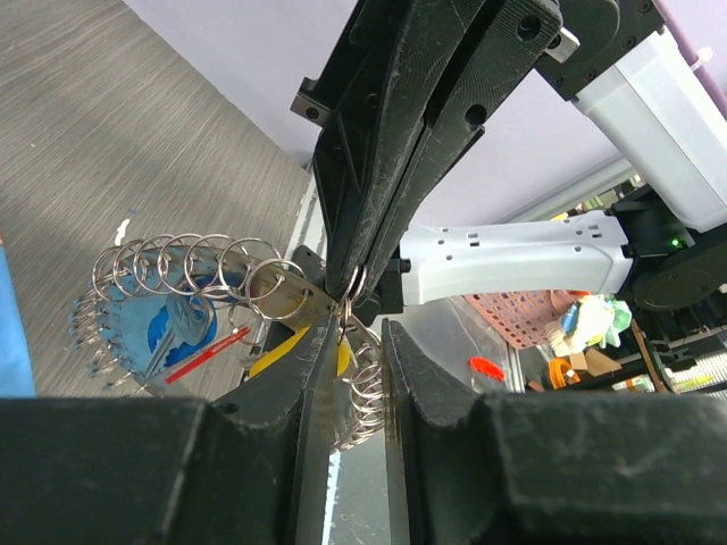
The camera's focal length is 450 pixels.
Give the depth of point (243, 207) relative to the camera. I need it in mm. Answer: 510 mm
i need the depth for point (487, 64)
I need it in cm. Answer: 15.3 cm
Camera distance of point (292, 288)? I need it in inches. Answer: 6.6 in
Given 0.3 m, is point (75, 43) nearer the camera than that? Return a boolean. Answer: false
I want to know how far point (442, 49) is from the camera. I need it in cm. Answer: 14.9 cm
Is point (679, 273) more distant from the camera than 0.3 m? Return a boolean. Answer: true
